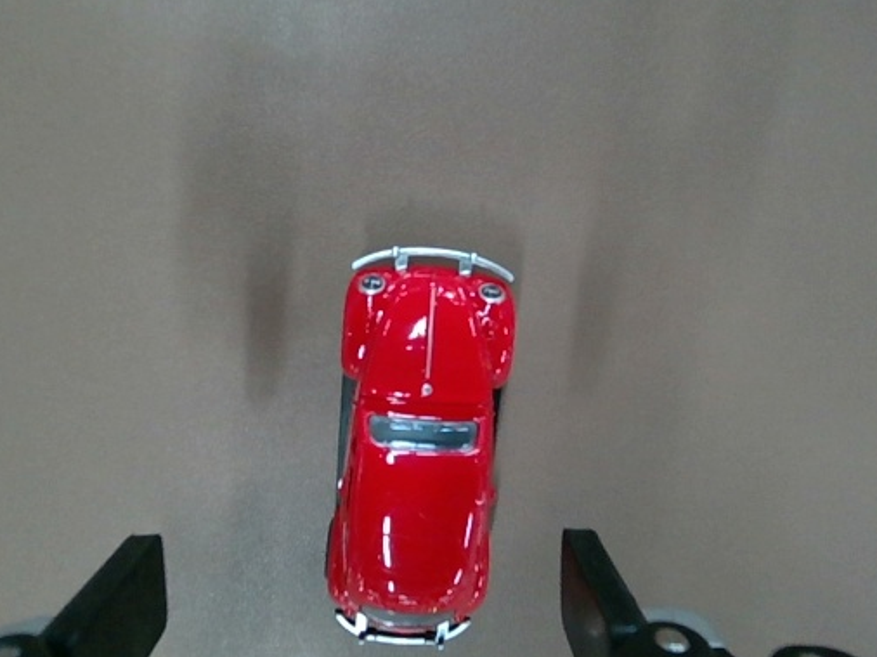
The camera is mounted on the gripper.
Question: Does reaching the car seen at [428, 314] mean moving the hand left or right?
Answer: Hmm, right.

